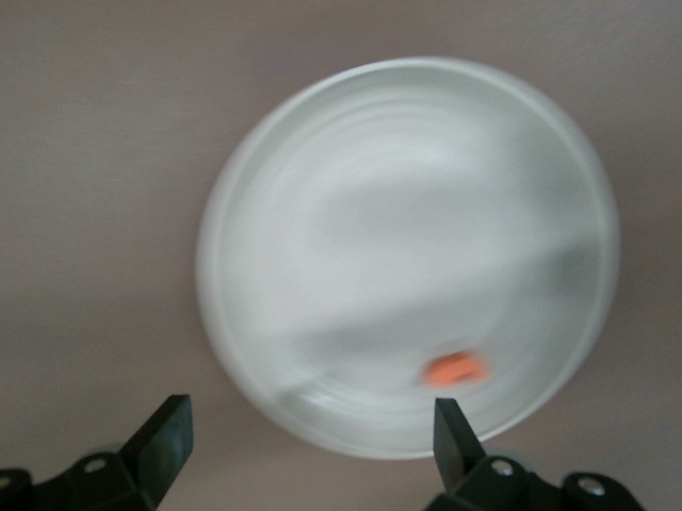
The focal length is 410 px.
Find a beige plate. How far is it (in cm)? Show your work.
Position in the image: (405, 192)
Opposite edges: (202, 318), (612, 197)
Apparent span = √((612 − 202)² + (318 − 197)²) = 427 px
Physical span ≈ 22.9 cm
Distance from the camera = focal length × physical span / apparent span = 410 × 22.9 / 427 = 22.0 cm
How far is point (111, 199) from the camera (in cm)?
21.2
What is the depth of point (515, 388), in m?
0.227
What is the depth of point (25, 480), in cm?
17.7
